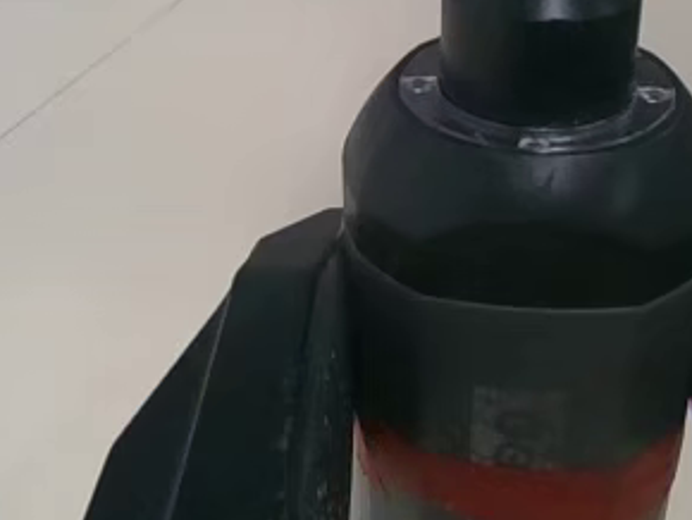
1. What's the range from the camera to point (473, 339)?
7.5 centimeters.
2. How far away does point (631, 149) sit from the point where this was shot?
7.0 centimeters.
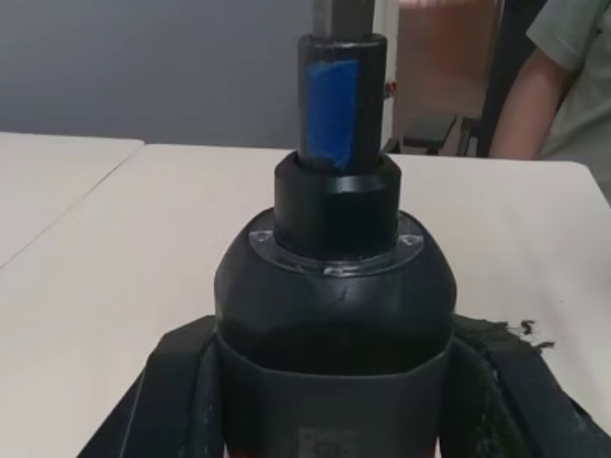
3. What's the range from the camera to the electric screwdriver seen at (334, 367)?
7.2 centimeters.
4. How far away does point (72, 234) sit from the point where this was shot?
40.3 centimeters.
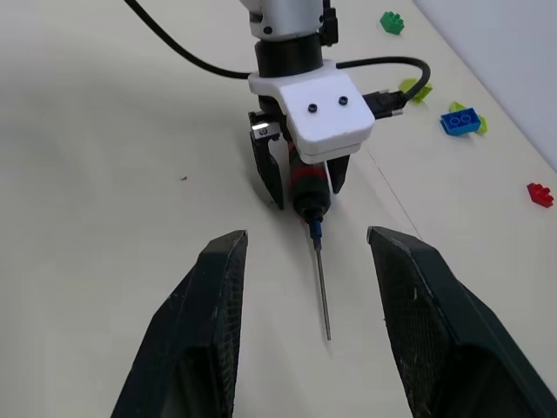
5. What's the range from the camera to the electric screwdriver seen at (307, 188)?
29.0 centimeters.
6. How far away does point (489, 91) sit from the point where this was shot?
61.5 centimeters.
